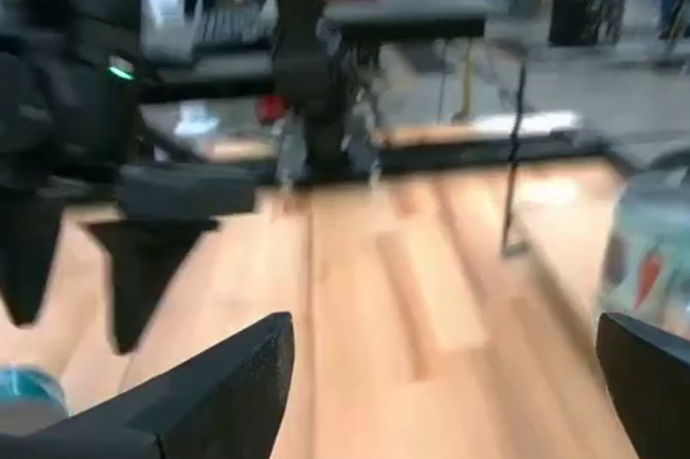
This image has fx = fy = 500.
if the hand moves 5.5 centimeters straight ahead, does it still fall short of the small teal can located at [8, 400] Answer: yep
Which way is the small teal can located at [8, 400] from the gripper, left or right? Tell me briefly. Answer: Left for the small teal can located at [8, 400].
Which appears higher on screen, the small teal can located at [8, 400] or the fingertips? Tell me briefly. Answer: In the photo, the fingertips appear higher than the small teal can located at [8, 400].
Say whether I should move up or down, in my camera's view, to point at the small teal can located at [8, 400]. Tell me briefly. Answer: I'd say down.
